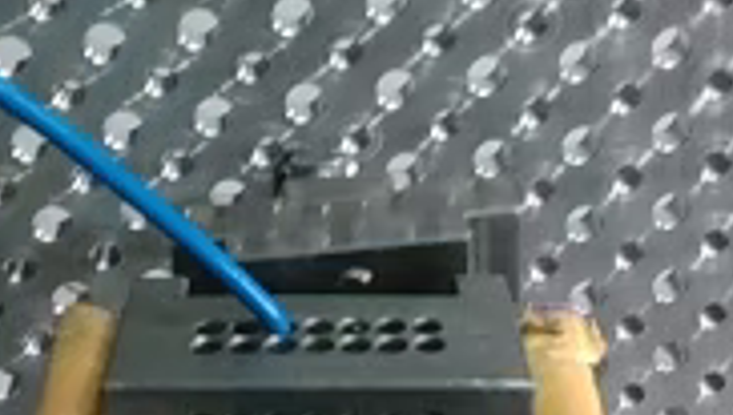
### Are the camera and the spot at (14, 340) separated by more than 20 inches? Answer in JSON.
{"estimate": false}

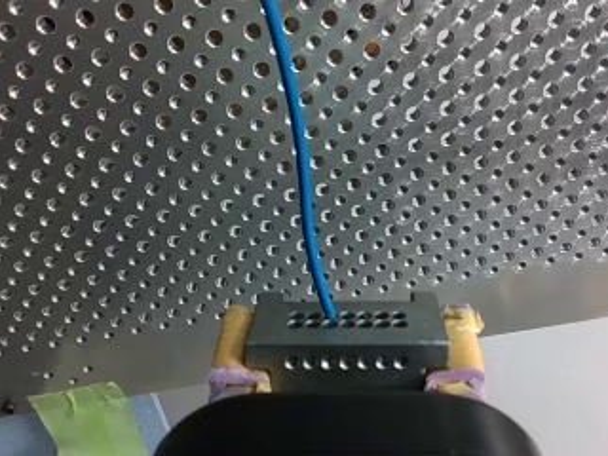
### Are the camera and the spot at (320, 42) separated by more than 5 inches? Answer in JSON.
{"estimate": true}

